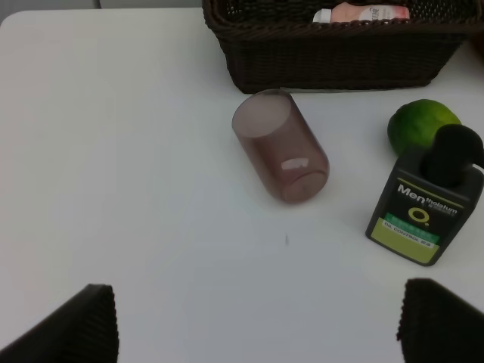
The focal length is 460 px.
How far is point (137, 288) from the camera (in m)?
0.39
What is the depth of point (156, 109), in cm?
51.6
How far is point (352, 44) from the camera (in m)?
0.47
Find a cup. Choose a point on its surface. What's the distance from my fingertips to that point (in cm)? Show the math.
Where the fingertips would meet: pixel (258, 296), depth ≈ 12.4 cm
Cup: pixel (281, 156), depth ≈ 40.5 cm
Forward = object depth − fingertip depth = 40.5 − 12.4 = 28.1 cm
Right of the fingertips ≈ 2.8 cm
Down from the fingertips ≈ -5.5 cm
Distance = √(forward² + right² + down²) = √(28.1² + 2.8² + (-5.5)²) = 28.8 cm
